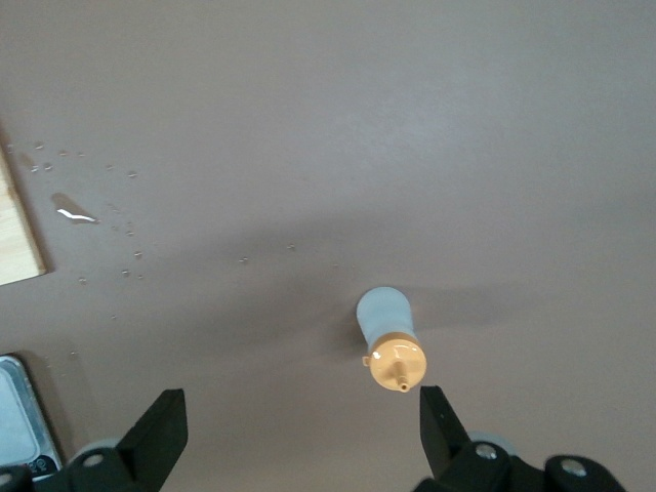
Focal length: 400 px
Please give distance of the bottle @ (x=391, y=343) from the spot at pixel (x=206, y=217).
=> 29 cm
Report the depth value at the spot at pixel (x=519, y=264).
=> 52 cm
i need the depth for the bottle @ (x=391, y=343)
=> 37 cm
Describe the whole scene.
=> A smooth grey surface holds a small pale blue bottle with a yellow-orange cap, near the black gripper fingers at the bottom. Drops of clear liquid are scattered on the left, beside the edge of a pale, wood-like board. A light blue object with a shiny rim is partly in view at the lower left.
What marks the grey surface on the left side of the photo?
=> Scattered drops of clear liquid
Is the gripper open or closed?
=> Open
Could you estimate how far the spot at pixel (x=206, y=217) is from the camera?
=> 52 cm
